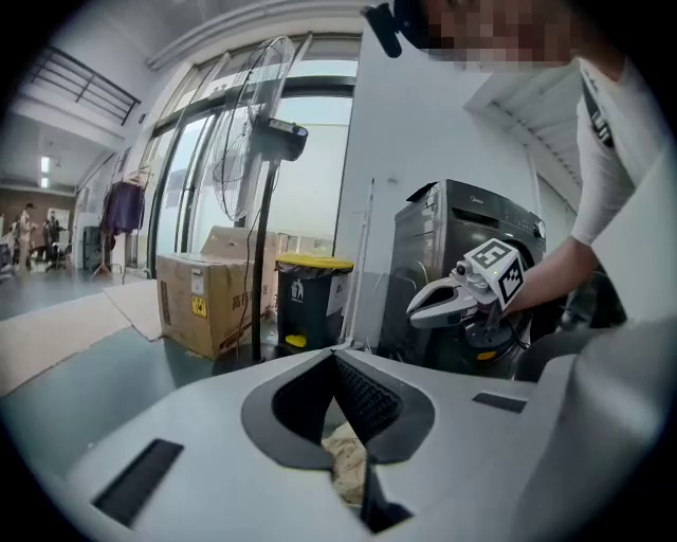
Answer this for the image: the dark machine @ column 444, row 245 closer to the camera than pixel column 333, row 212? Yes
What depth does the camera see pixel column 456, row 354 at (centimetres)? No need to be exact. 41 centimetres
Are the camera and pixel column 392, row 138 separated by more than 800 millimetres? Yes
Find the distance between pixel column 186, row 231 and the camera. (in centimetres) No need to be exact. 140 centimetres
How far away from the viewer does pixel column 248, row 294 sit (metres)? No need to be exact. 0.89 metres
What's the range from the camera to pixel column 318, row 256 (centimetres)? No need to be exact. 78 centimetres
